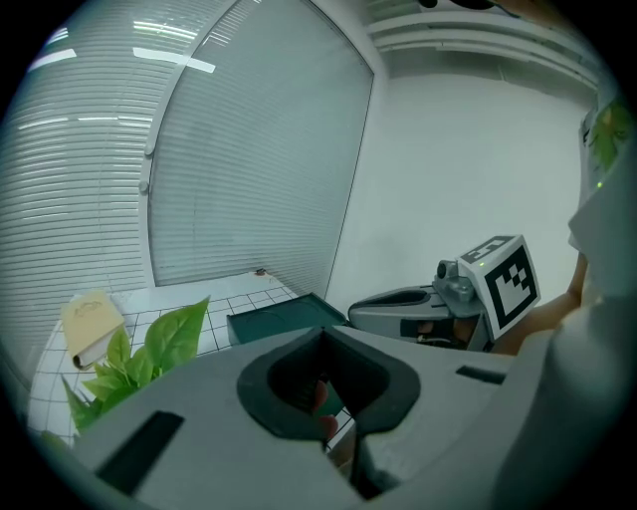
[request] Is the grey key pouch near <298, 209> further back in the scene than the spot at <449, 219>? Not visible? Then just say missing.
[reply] missing
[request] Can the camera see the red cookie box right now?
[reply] No
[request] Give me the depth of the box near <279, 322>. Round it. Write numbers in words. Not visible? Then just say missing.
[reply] Twelve inches
